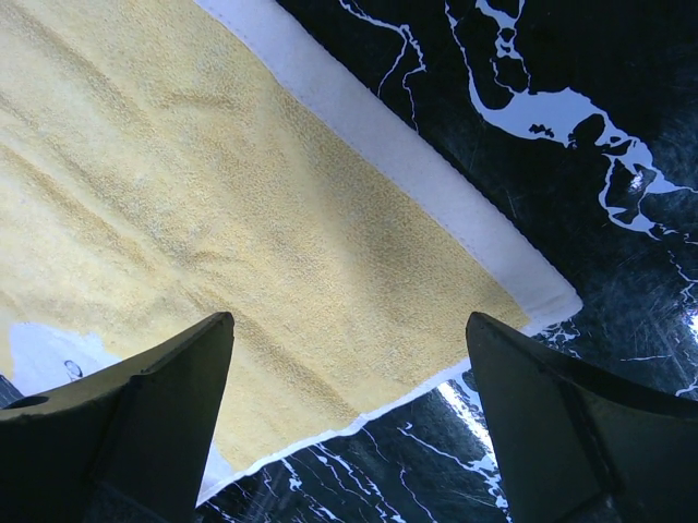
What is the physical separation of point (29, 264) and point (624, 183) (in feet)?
1.06

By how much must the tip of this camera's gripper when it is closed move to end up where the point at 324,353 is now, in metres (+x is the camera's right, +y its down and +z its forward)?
(-0.012, 0.023, 0.058)

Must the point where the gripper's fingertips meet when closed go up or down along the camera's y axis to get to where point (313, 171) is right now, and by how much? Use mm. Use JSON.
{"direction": "up", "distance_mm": 53}

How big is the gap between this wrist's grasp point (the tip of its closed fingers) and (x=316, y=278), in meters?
0.04

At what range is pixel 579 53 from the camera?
0.10m

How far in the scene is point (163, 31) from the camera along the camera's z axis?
144mm

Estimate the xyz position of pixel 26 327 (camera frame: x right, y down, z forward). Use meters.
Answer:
(-0.257, 0.048, 0.332)

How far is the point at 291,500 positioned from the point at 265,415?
0.12m

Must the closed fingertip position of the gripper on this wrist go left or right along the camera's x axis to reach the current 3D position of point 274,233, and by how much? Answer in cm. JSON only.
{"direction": "left", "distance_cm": 3.1}

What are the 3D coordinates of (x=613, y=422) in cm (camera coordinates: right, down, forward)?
(4.0, 2.4, 6.6)

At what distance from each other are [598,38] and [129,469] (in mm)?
140

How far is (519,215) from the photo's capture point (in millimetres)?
135

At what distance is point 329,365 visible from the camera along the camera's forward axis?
21.1 cm

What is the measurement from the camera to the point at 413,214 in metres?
0.15

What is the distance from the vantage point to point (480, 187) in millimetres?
135

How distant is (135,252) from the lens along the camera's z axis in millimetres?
218

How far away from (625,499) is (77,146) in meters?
0.23

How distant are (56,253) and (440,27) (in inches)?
9.83

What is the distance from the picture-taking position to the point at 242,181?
168 mm

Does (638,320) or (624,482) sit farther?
(638,320)

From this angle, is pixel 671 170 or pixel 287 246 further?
pixel 287 246

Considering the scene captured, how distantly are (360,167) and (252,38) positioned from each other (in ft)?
0.17

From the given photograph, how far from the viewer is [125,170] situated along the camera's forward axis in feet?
0.62

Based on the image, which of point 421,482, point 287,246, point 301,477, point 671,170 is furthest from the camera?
point 301,477

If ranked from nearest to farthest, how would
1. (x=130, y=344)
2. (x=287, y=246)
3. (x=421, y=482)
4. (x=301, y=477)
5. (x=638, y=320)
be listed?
(x=638, y=320)
(x=287, y=246)
(x=421, y=482)
(x=130, y=344)
(x=301, y=477)

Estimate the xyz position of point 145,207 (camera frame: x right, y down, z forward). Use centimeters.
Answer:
(-9.6, -2.7, 19.7)
